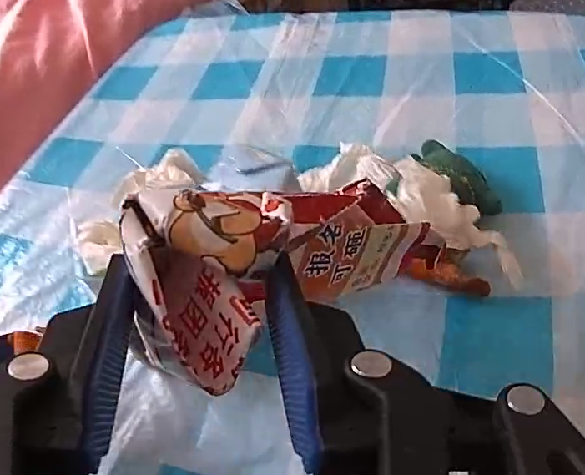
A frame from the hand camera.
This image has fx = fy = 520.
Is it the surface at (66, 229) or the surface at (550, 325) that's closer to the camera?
The surface at (550, 325)
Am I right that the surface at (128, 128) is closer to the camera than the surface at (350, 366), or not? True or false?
False
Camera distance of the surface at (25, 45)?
47.6 centimeters
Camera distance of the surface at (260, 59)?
43.4 centimeters
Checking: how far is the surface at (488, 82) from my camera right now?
35.1 centimeters
